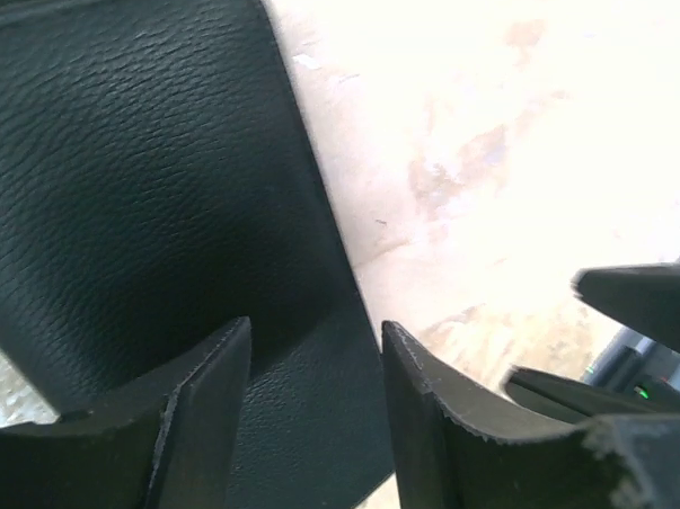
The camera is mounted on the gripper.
Would you say pixel (186, 103) or pixel (254, 341) is farther from the camera?

Pixel (254, 341) is deeper.

Which one is farther, camera-wise: pixel (82, 315) or pixel (9, 18)?

I'd go with pixel (82, 315).

Identify the one closer to the camera: pixel (291, 126) or pixel (129, 48).

I'd say pixel (129, 48).

Tell me how far into the scene pixel (158, 430) sits, measured from the camera.

Approximately 2.9 inches.

Distance, pixel (254, 341) to pixel (291, 126)?

Roughly 3.1 inches in a straight line.

what's the real distance pixel (82, 315) to pixel (158, 430)

My estimate is 2.9 inches.

Give me the direct distance from pixel (9, 18) to pixel (129, 48).

Looks like 1.0 inches.

